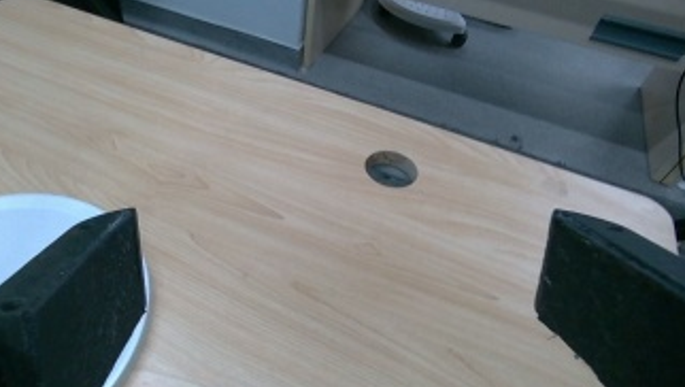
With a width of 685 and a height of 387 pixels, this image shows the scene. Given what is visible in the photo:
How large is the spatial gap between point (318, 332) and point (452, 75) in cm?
155.0

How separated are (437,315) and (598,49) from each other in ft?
3.960

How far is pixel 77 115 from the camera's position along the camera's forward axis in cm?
42.9

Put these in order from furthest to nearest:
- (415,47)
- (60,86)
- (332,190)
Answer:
(415,47) → (60,86) → (332,190)

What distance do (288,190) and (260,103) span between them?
0.128 m

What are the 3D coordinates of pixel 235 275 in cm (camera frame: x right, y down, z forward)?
(-7.9, 6.0, 33.4)

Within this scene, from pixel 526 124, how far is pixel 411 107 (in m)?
0.377

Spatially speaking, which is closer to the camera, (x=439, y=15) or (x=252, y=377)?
(x=252, y=377)

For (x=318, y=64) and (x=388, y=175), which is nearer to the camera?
(x=388, y=175)

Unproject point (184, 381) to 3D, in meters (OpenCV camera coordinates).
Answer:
(-0.098, 0.116, 0.275)

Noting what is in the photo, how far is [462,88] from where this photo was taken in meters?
1.665

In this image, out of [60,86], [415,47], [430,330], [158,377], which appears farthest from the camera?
[415,47]

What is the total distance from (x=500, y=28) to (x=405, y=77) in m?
0.646

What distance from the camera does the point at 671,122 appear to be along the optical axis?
1.498 meters

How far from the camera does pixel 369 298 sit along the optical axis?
1.108 ft

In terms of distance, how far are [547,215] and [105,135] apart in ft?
1.343

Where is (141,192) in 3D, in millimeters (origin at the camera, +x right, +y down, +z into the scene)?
(-169, -1, 375)

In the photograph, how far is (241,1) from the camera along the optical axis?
1.548 metres

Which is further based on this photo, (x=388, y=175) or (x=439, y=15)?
(x=439, y=15)

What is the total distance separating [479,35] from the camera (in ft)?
6.468

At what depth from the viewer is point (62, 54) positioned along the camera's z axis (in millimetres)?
498

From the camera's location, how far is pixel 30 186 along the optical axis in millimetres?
363

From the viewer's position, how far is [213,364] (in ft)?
0.939
